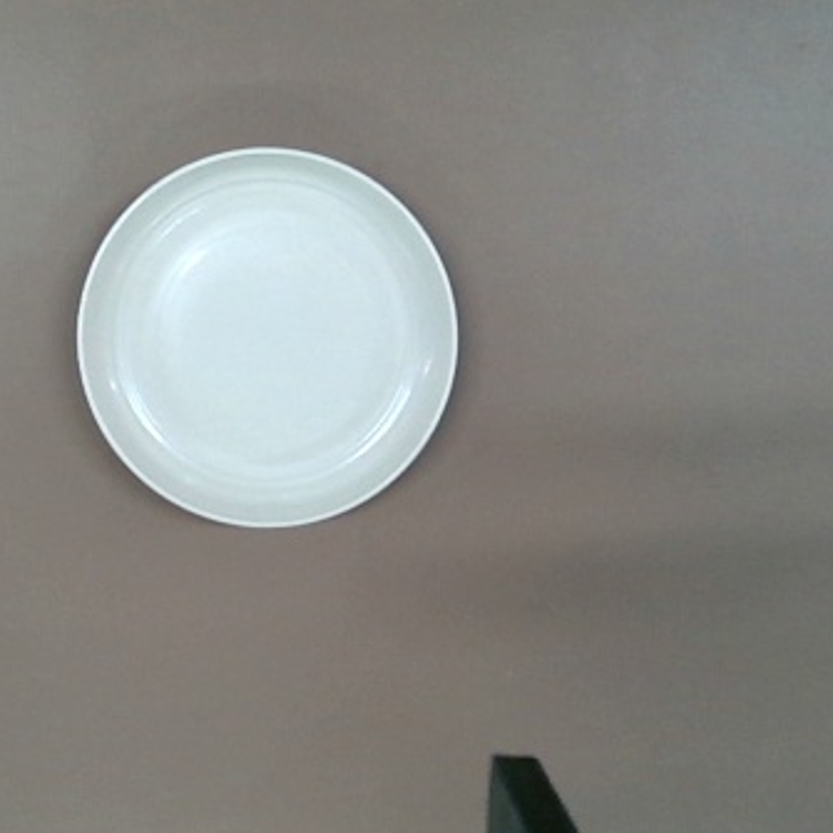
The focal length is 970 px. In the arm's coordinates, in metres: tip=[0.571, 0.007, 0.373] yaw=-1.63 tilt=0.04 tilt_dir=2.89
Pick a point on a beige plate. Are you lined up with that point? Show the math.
Beige plate: at (267, 336)
Where the gripper would land: (255, 431)
Error right in the image ≈ 0.006 m
Error up in the image ≈ 0.052 m
Image right, in the arm's axes = (cos(yaw), sin(yaw)) = (cos(-1.63), sin(-1.63)) = (-0.059, -0.998)
Image up, in the arm's axes = (-sin(yaw), cos(yaw)) = (0.998, -0.059)
Move = error right × image right + error up × image up = 0.006 × (-0.059, -0.998) + 0.052 × (0.998, -0.059) = (0.052, -0.009) m
Goal = tip + move = (0.571, 0.007) + (0.052, -0.009) = (0.623, -0.002) m
Distance to move = √(0.052² + (-0.009)²) = 0.053 m
Lined up (within 0.02 m)? 0.053 ≥ 0.02, so no
